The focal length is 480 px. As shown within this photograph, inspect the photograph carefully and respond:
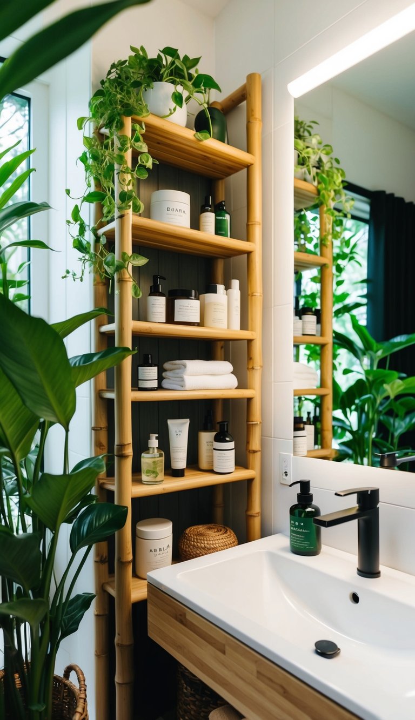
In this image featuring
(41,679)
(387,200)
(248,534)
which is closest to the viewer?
(41,679)

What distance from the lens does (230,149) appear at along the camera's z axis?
1.44 m

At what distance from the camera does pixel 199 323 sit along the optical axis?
4.75ft

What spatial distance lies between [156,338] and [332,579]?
2.84 ft

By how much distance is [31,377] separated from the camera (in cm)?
74

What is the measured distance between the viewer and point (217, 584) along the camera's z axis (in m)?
1.15

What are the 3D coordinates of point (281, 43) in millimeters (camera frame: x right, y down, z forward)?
(222, -954, 1449)

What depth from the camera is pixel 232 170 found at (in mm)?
1593

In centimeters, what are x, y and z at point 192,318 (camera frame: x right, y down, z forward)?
(-4, -12, 137)

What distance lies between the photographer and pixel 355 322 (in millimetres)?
1256

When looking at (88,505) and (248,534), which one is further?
(248,534)

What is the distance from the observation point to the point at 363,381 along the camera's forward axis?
1.22 meters

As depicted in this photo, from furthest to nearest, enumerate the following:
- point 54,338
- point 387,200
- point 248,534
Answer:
1. point 248,534
2. point 387,200
3. point 54,338

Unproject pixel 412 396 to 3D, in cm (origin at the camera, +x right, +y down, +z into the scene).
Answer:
(47, 8, 111)

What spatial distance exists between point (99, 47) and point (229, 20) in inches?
21.6

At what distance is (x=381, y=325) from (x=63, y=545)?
1305 millimetres

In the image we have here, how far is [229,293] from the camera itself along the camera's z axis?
1490 mm

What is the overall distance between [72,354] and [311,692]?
4.03ft

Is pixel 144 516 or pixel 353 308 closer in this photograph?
pixel 353 308

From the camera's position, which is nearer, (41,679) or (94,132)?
(41,679)

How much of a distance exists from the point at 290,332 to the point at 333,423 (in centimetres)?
30

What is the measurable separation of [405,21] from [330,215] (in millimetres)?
452

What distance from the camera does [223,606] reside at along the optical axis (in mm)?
962
